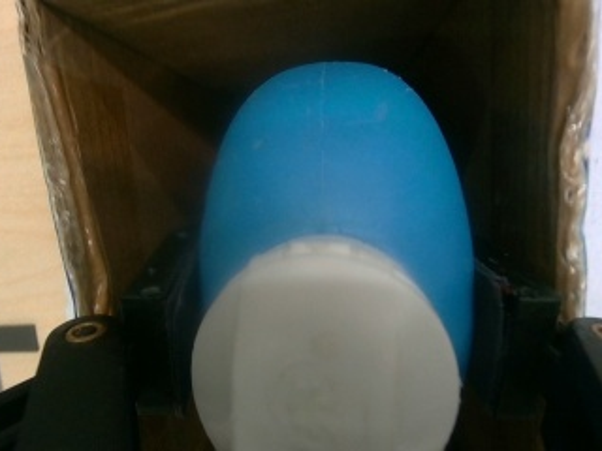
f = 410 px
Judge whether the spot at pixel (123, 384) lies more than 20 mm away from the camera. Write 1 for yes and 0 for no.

1

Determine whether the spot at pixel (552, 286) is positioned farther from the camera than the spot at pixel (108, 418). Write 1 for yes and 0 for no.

1

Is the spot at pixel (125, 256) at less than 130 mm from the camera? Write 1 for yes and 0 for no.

1

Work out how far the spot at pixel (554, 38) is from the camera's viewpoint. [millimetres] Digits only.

75

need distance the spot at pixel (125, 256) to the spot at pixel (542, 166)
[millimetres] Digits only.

82

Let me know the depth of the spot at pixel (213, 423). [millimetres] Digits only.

60

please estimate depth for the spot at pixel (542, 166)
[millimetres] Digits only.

73

